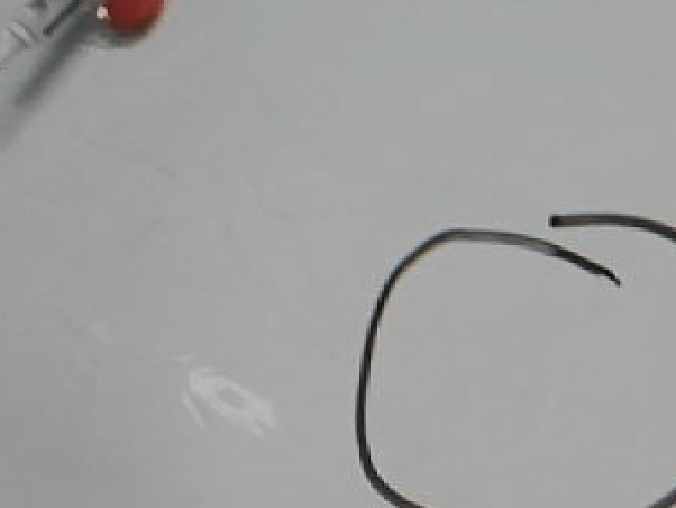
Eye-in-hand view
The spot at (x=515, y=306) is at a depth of 364 millimeters.
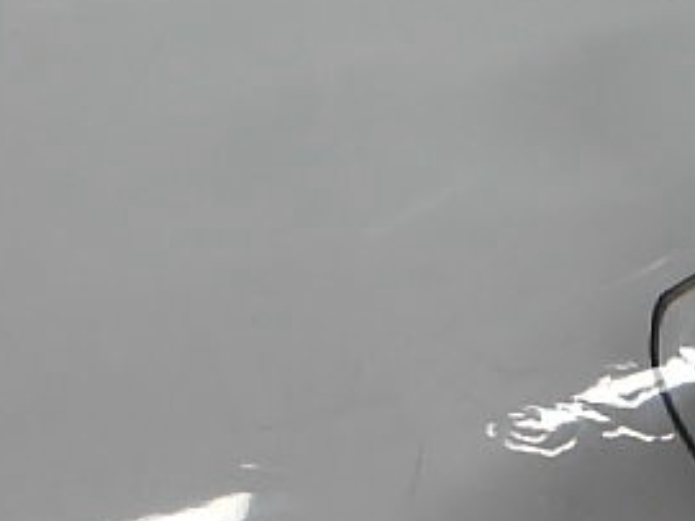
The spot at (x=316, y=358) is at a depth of 396 millimeters.
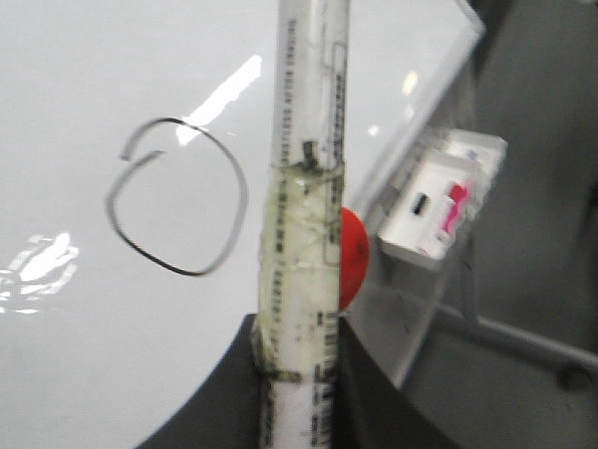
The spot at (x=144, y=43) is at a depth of 417 millimeters.
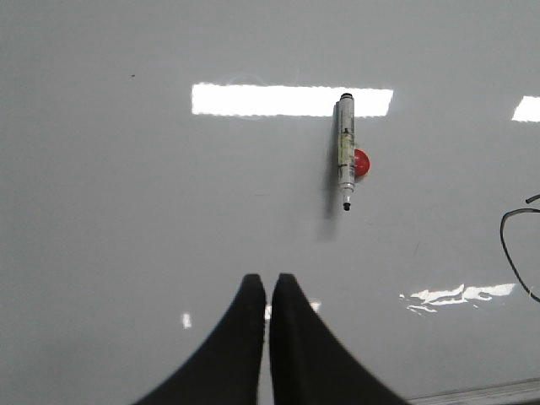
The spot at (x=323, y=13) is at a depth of 466 millimeters.
